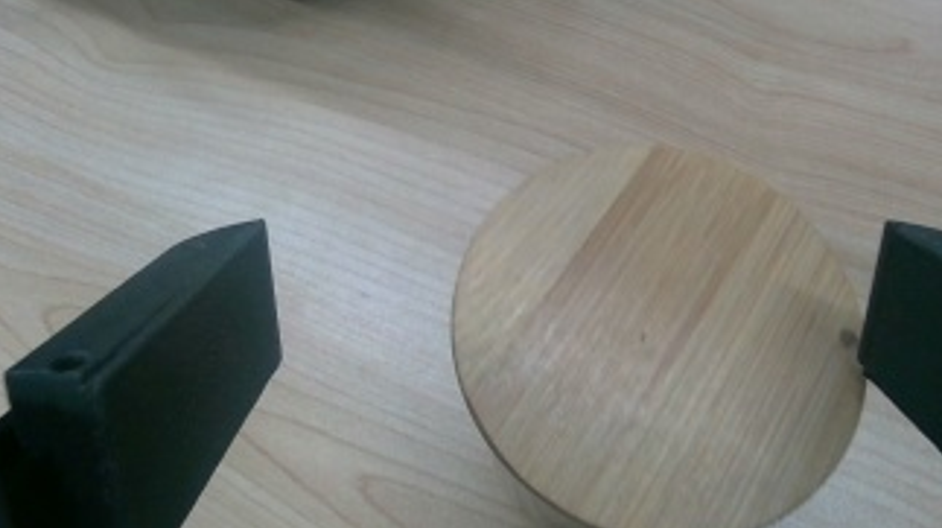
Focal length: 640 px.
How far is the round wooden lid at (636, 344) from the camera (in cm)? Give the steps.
Actual span: about 6.1 cm
Edges: (453, 344), (858, 344)
Span in pixels = 858 - 453 = 405 px
Distance from the camera = focal length * actual span / span in pixels = 640 * 6.1 / 405 = 9.6 cm
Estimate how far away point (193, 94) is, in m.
0.23
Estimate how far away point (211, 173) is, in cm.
20.8
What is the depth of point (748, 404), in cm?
9.1
